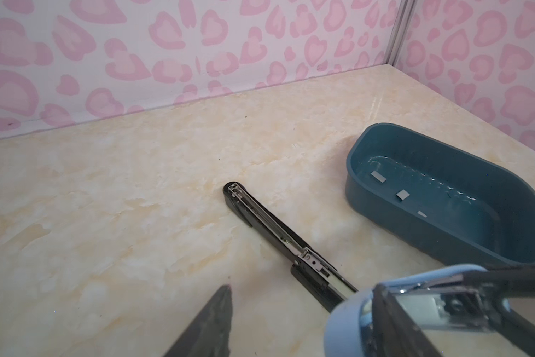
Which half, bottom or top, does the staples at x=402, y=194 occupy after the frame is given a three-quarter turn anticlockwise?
bottom
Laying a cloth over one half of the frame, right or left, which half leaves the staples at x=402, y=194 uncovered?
left
